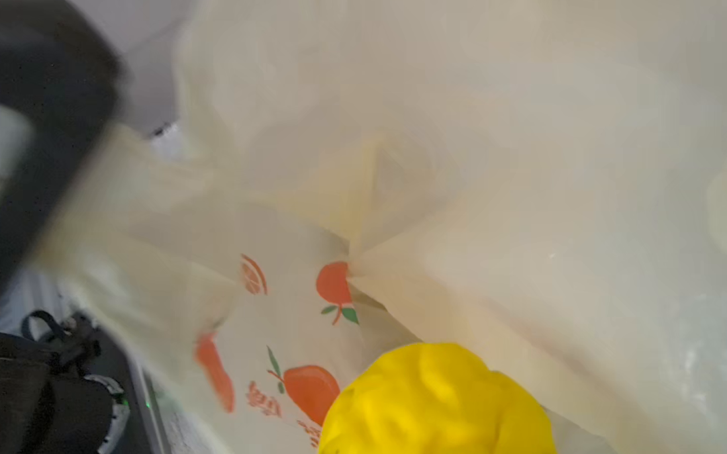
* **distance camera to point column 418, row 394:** 3.5in
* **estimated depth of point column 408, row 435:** 3.3in
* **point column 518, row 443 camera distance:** 3.3in
